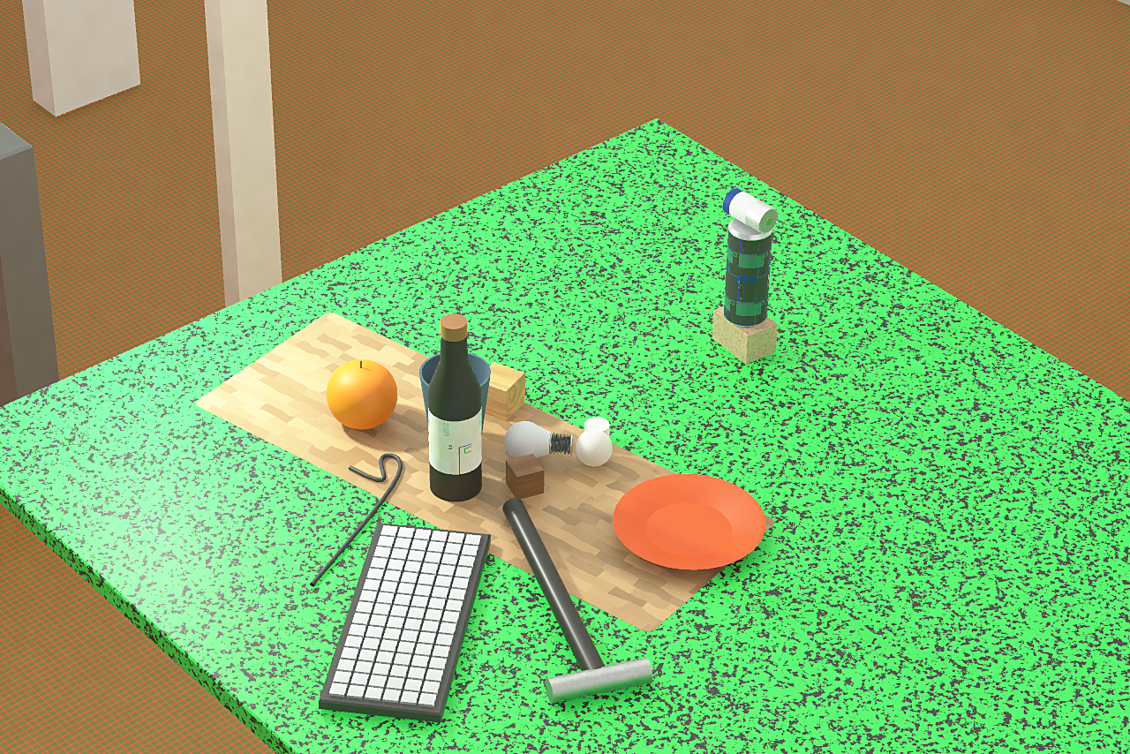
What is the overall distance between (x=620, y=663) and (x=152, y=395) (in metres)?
0.75

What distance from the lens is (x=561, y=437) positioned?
11.078 feet

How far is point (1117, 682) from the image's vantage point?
10.162ft

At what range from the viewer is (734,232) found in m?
3.47

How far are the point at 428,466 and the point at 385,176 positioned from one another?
2287 millimetres

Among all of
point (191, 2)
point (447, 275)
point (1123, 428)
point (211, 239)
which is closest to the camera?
point (1123, 428)

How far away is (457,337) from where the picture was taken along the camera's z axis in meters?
3.21

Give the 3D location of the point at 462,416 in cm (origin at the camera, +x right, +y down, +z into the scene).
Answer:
(-11.5, 4.4, 326.1)

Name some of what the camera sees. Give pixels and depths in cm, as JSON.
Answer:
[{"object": "bottle", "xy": [455, 418], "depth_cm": 326.1}]

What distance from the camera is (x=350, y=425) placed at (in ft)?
11.20

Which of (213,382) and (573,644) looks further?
(213,382)

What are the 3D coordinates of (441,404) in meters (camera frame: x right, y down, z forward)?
(-0.138, 0.031, 3.254)

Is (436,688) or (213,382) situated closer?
(436,688)

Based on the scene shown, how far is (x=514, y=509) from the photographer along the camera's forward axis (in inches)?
129.20

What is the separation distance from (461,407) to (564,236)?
583 mm

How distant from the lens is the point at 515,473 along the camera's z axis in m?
3.32

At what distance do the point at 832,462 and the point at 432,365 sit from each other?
18.92 inches

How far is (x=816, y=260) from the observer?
3.74 meters
